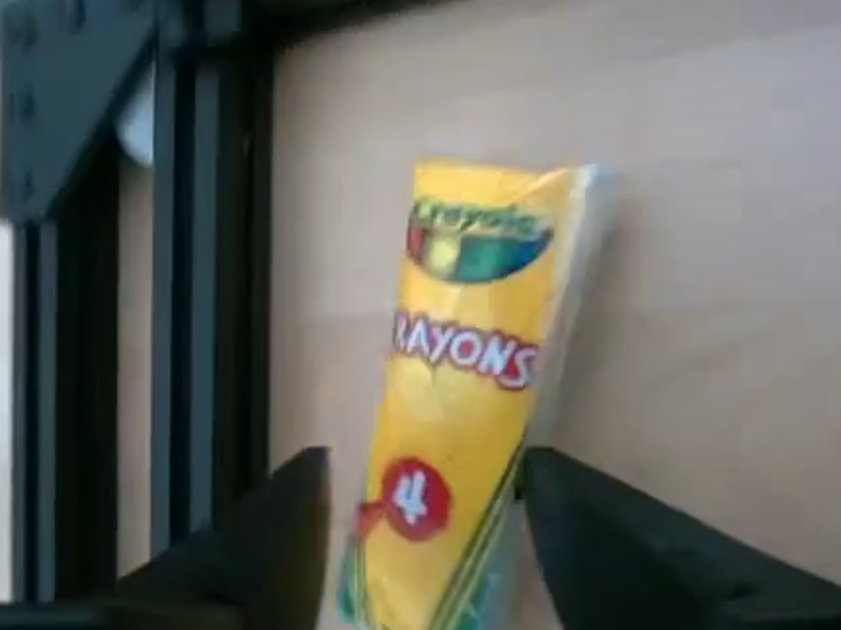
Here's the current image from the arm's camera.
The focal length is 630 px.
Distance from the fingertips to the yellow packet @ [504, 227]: 0.042 metres.
